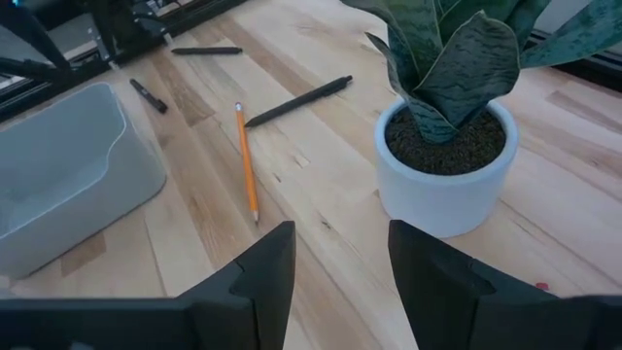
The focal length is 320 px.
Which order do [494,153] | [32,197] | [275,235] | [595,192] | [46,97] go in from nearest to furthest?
[275,235], [494,153], [595,192], [32,197], [46,97]

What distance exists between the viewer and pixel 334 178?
31.3 centimetres

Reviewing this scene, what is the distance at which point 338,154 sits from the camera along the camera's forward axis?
1.085 ft

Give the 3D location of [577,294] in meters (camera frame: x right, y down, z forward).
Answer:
(0.178, 0.079, 0.210)

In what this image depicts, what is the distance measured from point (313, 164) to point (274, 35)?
297 millimetres

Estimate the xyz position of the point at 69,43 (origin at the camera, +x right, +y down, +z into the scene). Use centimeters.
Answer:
(-54.0, -29.4, 69.0)

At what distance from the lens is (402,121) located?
0.793 feet

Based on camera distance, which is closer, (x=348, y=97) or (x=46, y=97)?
(x=348, y=97)

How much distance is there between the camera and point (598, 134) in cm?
28.2

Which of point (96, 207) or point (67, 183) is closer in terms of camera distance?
point (96, 207)

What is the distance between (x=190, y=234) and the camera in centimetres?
30.7

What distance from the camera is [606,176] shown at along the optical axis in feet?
0.842

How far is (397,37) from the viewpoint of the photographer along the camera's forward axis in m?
0.156

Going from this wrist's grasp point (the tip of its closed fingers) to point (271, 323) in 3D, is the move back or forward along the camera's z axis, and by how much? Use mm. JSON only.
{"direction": "back", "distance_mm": 36}

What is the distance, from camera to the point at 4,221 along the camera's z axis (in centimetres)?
36.4

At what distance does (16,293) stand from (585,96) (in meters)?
0.594

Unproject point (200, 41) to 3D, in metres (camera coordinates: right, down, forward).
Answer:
(-0.204, -0.244, 0.566)

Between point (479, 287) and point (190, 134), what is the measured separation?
15.74 inches

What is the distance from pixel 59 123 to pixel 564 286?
50.9 cm

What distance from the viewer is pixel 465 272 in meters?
0.068

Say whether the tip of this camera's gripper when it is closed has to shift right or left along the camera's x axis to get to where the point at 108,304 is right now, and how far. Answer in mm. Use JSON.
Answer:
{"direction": "left", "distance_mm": 34}

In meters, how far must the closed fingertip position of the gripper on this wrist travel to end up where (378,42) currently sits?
0.101

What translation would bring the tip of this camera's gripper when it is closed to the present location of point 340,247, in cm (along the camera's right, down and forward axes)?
(1.2, 4.1, 15.8)

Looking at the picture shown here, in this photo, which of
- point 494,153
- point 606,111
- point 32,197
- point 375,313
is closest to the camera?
point 494,153

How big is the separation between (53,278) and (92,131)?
175 mm

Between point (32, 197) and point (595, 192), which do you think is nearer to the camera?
point (595, 192)

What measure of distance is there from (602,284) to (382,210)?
0.513 ft
